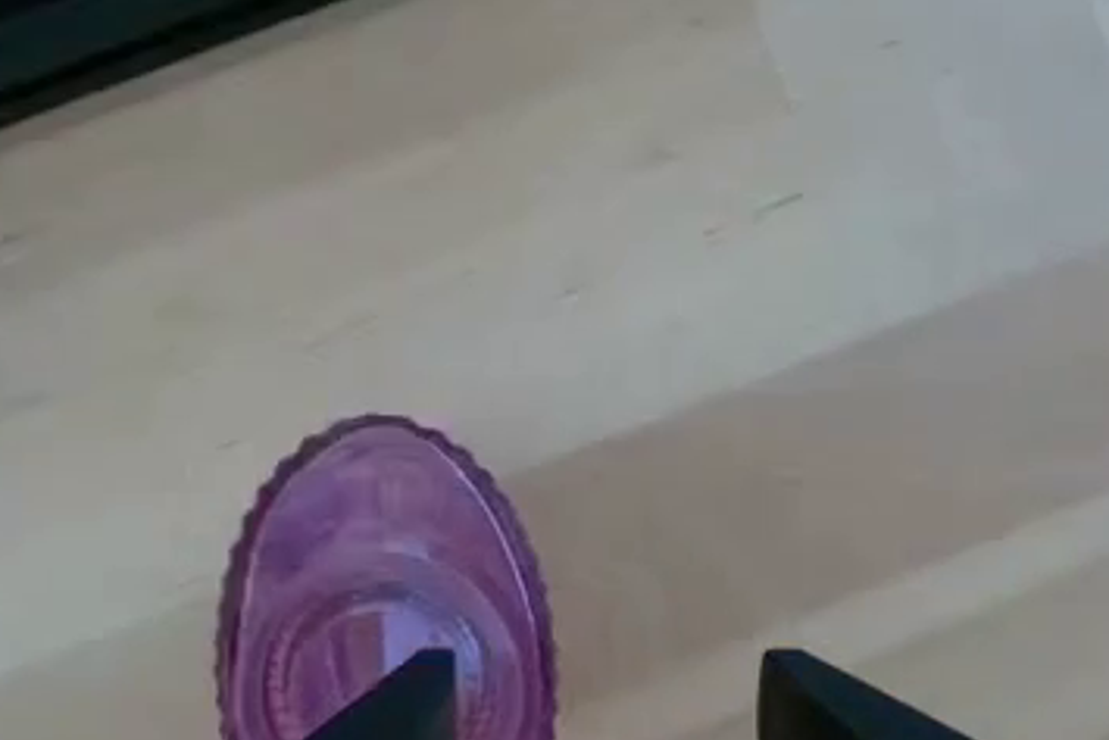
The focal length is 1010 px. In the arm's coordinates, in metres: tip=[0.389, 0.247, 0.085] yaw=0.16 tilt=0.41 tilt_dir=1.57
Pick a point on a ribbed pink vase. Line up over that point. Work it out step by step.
Ribbed pink vase: at (382, 569)
Where the gripper would land: (535, 634)
Gap right in the picture ≈ -0.024 m
Gap up in the picture ≈ 0.013 m
Picture right, in the arm's axes = (cos(yaw), sin(yaw)) = (cos(0.16), sin(0.16)) = (0.987, 0.159)
Picture up, in the arm's axes = (-sin(yaw), cos(yaw)) = (-0.159, 0.987)
Move = gap right × picture right + gap up × picture up = -0.024 × (0.987, 0.159) + 0.013 × (-0.159, 0.987) = (-0.026, 0.009) m
Target = tip + move = (0.389, 0.247) + (-0.026, 0.009) = (0.363, 0.256) m
Length of the move = √((-0.026)² + 0.009²) = 0.028 m
Lined up to begin with (within 0.02 m)? 0.028 ≥ 0.02, so no
